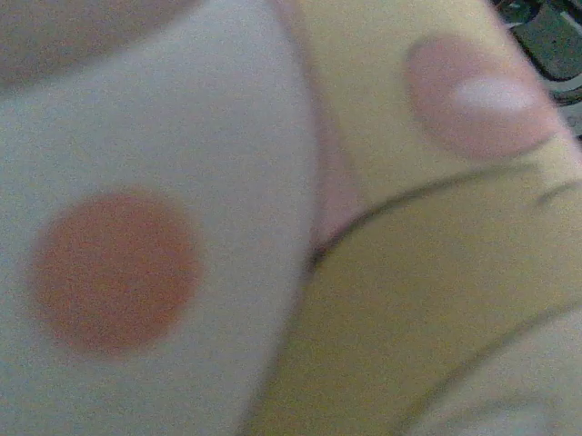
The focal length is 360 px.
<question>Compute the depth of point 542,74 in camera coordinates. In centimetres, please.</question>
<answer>11.8</answer>
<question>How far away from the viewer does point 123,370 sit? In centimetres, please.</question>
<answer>5.1</answer>
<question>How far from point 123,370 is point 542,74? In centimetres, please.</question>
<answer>14.6</answer>
